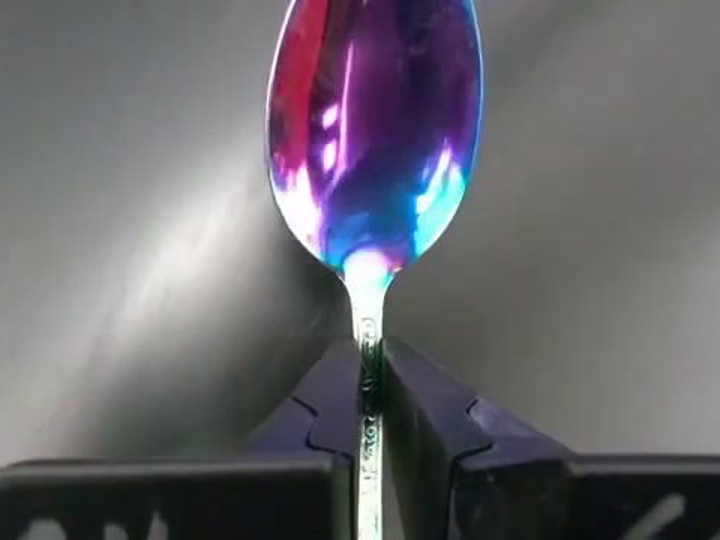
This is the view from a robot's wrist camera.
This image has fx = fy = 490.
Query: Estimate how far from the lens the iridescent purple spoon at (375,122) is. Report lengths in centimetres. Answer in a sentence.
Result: The iridescent purple spoon at (375,122) is at a depth of 10.0 cm.
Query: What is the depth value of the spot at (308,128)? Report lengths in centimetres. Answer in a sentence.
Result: Judging by eye, the spot at (308,128) is 10.0 cm from the camera.
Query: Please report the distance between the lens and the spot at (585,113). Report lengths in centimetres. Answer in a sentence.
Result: Judging by eye, the spot at (585,113) is 15.2 cm from the camera.
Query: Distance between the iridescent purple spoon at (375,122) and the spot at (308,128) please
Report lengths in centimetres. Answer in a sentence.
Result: A straight line from the iridescent purple spoon at (375,122) to the spot at (308,128) would be 1.4 cm long.
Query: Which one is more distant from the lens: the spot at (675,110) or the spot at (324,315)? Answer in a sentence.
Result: From the camera's viewpoint, the farther of the spot at (675,110) and the spot at (324,315) is the spot at (675,110).
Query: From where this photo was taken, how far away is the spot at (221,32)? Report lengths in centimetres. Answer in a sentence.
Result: The camera is separated from the spot at (221,32) by 13.3 cm.
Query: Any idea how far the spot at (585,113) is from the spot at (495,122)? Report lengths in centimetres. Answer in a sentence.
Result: Going straight from the spot at (585,113) to the spot at (495,122) covers 3.0 cm.
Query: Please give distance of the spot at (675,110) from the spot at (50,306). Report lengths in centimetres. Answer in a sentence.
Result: The straight-line distance between the spot at (675,110) and the spot at (50,306) is 19.0 cm.
